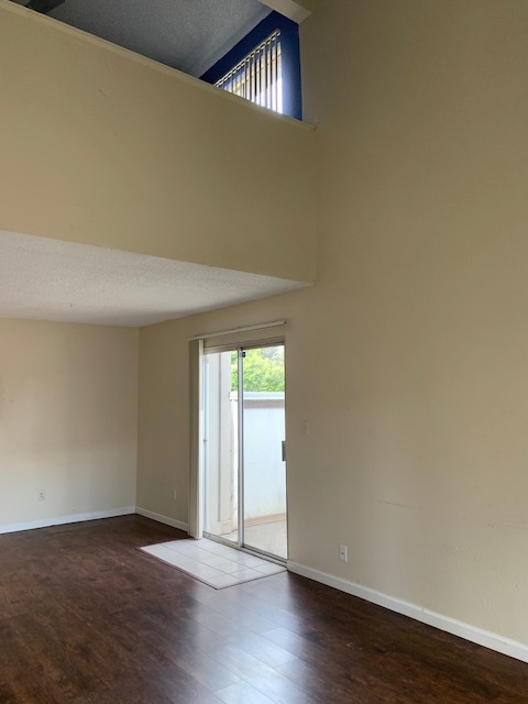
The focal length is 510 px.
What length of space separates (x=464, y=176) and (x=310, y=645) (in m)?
3.07

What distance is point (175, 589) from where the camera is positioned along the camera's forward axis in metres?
4.01

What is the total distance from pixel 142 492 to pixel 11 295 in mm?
3171

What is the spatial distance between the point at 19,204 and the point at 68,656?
8.68 feet

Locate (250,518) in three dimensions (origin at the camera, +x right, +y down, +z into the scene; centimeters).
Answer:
(-14, 165, 503)

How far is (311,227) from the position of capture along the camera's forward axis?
4.34 meters

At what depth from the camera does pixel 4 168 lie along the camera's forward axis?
290 cm

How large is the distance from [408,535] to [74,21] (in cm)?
629

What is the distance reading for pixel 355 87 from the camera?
4.09m

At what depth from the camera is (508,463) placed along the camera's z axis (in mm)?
2955

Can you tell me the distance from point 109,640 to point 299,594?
56.0 inches

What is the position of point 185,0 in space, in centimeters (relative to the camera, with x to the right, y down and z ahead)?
(-84, -377, 545)

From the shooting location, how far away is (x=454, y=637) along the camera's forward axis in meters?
3.11

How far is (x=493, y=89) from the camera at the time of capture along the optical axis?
3141 mm

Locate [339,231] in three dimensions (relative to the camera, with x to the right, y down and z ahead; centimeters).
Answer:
(62, -98, 415)

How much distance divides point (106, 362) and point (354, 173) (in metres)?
4.12

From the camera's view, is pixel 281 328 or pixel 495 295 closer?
pixel 495 295

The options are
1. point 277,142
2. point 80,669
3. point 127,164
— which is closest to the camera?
point 80,669

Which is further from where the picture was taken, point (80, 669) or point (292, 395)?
point (292, 395)

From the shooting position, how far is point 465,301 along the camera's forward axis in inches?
127

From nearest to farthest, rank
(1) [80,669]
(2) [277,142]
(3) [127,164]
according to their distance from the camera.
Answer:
(1) [80,669] < (3) [127,164] < (2) [277,142]

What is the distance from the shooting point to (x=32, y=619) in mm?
3482

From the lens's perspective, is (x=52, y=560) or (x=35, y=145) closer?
(x=35, y=145)
